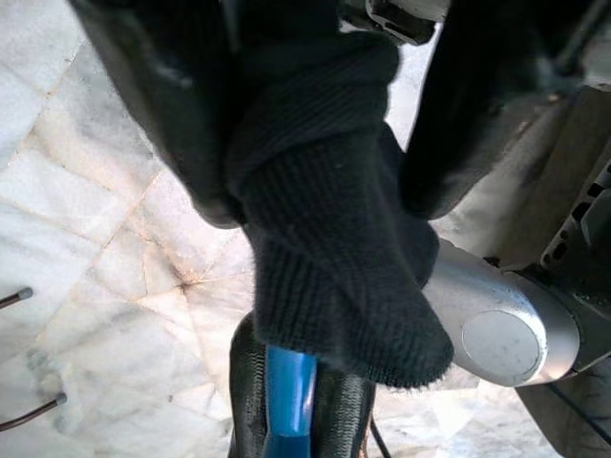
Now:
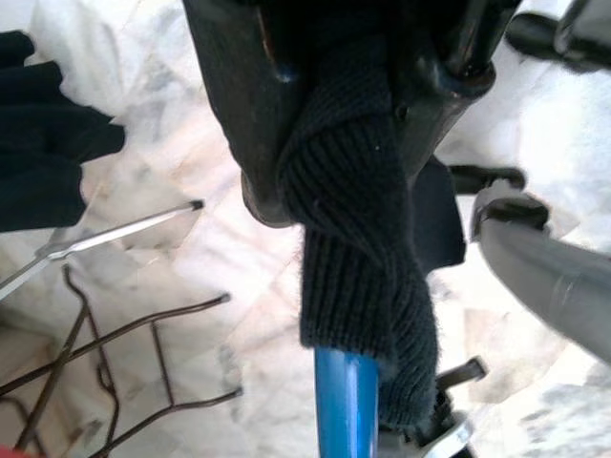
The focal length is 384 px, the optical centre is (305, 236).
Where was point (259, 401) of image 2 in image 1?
[88, 403]
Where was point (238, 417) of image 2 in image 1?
[63, 426]
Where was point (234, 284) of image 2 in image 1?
[35, 275]
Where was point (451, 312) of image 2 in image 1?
hidden
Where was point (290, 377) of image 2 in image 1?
[125, 369]
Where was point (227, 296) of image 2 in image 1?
[28, 290]
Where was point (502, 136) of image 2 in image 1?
hidden
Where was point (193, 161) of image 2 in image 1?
out of view
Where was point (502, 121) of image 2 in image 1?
hidden
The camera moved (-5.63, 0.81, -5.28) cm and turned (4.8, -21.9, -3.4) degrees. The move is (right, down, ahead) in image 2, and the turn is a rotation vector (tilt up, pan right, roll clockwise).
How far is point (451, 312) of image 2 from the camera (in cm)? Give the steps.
Same point in image 1: hidden, so can't triangulate
Depth by eye ≈ 98.9 cm
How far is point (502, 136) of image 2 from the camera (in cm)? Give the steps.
Same point in image 1: hidden, so can't triangulate
Depth by eye ≈ 79.8 cm
